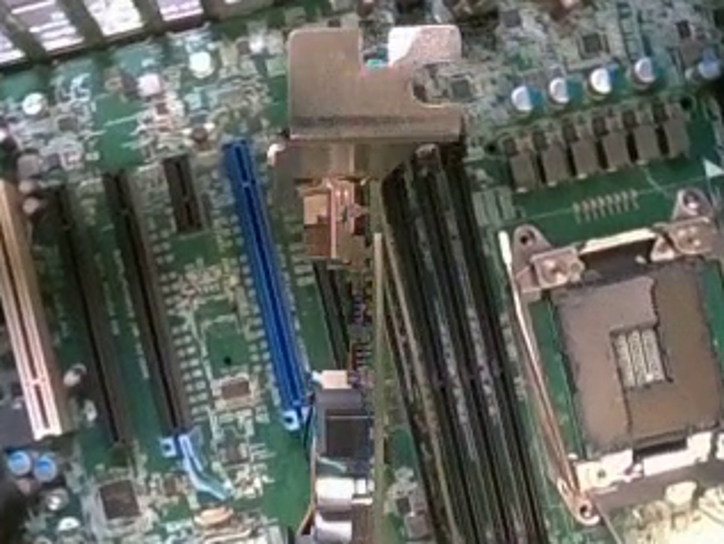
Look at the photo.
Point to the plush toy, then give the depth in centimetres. No plush toy in view, so I can't say.
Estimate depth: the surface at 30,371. ~28.2 cm
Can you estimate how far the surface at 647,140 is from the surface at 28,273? ~20.7 cm
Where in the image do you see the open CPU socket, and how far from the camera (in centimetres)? 638,355, 30.9 cm
